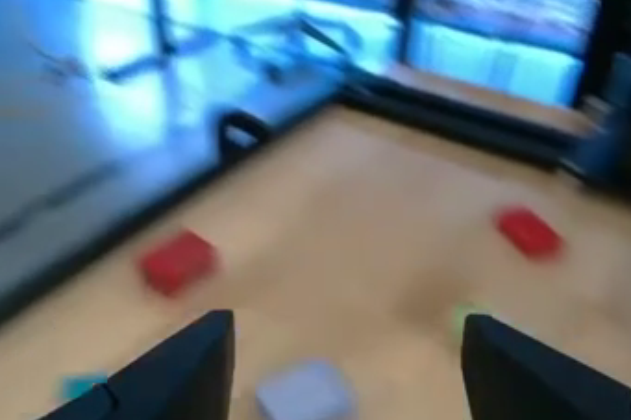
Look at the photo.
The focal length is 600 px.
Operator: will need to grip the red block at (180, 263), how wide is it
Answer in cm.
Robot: 6.3 centimetres
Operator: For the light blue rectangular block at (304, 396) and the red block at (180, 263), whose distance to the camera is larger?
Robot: The red block
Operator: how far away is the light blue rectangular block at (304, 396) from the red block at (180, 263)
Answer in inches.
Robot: 6.8 inches
